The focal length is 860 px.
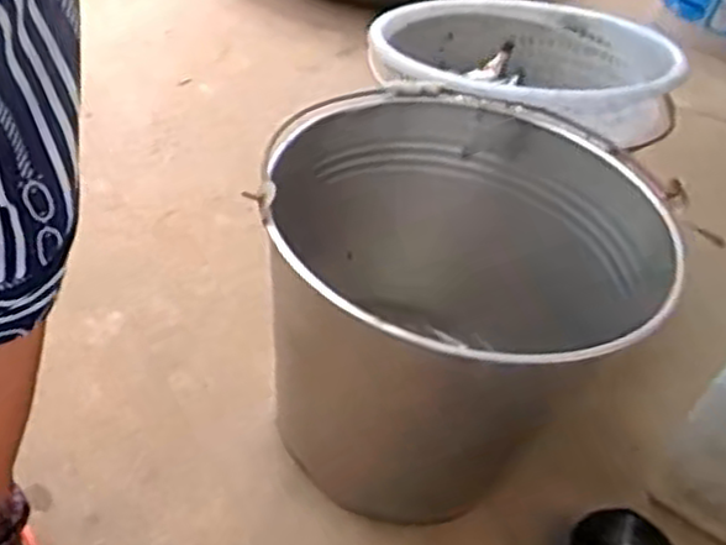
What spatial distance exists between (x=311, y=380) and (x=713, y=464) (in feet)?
1.248

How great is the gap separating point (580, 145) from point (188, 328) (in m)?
0.436

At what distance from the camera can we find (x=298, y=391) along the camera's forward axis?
78.8 centimetres

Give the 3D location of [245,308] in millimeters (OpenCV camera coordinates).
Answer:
(-139, 42, 998)

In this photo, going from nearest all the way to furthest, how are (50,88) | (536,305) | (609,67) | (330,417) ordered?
(50,88)
(330,417)
(536,305)
(609,67)

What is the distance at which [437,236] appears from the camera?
89.1cm

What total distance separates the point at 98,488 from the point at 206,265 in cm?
35.4

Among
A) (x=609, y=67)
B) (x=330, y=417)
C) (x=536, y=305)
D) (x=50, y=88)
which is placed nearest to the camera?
(x=50, y=88)

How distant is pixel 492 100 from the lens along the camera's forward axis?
867 millimetres

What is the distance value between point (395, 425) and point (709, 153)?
3.207ft

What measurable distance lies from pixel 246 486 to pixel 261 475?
0.019 meters

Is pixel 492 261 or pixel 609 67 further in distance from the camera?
pixel 609 67

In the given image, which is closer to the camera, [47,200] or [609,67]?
[47,200]

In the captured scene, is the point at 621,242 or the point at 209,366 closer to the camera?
the point at 621,242

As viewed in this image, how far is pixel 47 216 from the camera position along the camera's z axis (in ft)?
0.698

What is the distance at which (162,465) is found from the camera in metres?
0.807

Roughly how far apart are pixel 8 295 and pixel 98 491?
2.005ft

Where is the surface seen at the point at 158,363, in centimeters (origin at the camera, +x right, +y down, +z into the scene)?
(-21.9, 9.8, 89.7)

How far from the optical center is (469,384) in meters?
0.634

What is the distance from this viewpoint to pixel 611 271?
816 millimetres

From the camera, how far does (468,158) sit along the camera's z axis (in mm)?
882

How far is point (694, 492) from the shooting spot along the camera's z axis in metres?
0.893

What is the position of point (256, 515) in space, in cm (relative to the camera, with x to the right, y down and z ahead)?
(-10.0, 22.3, 78.7)
